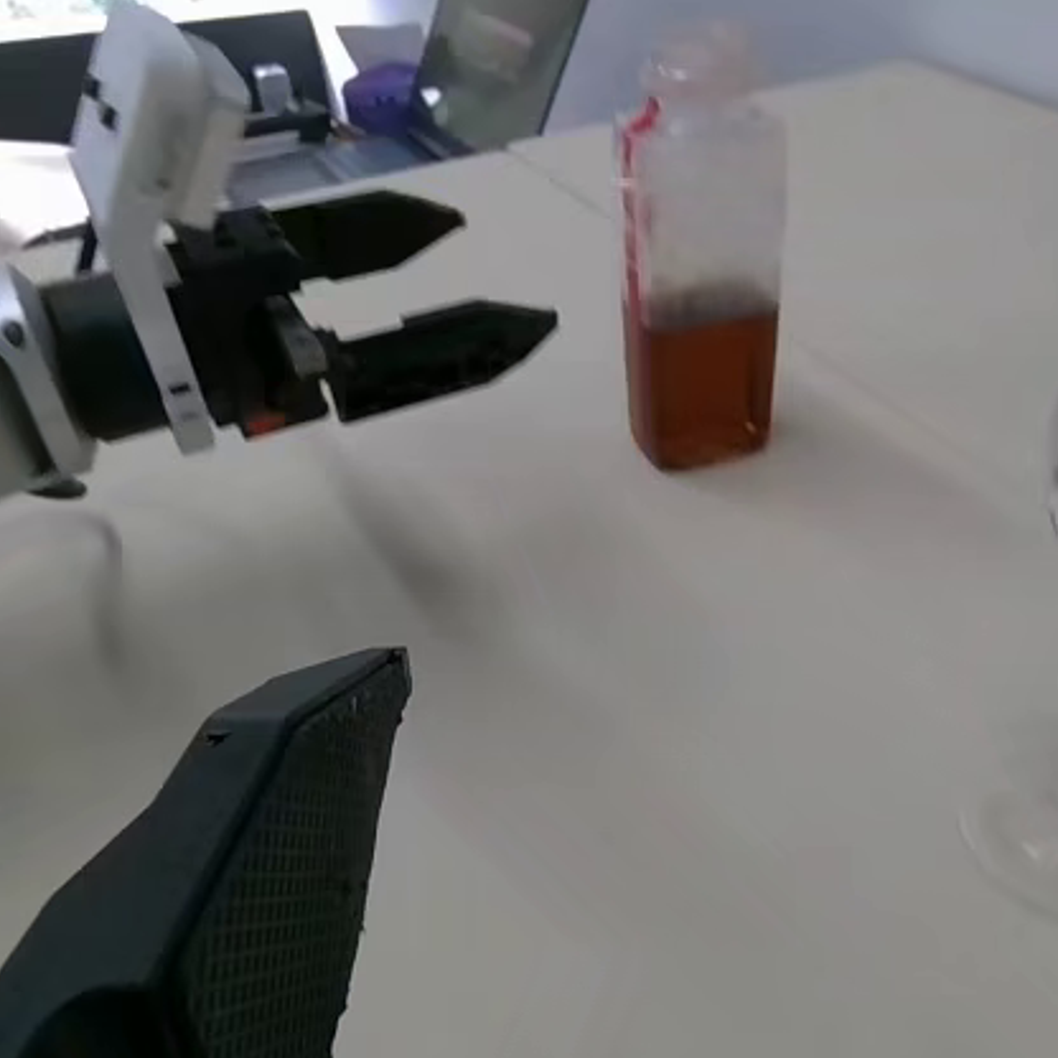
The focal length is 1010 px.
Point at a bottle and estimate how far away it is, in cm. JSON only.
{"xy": [698, 153], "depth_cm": 31.4}
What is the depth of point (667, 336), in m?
0.357
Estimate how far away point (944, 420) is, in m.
0.411
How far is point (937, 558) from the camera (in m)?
0.349
